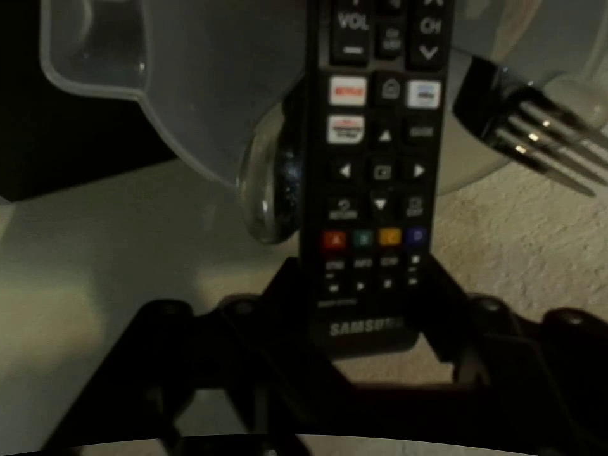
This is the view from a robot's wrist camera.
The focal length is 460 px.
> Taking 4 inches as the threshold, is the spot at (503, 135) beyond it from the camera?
yes
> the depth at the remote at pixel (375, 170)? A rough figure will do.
~14 centimeters
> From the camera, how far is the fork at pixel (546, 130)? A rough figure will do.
~16 centimeters
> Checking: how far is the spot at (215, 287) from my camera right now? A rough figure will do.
~28 centimeters
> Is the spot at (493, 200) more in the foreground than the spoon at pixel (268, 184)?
no
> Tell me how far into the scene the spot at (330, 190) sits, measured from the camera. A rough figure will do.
~13 centimeters
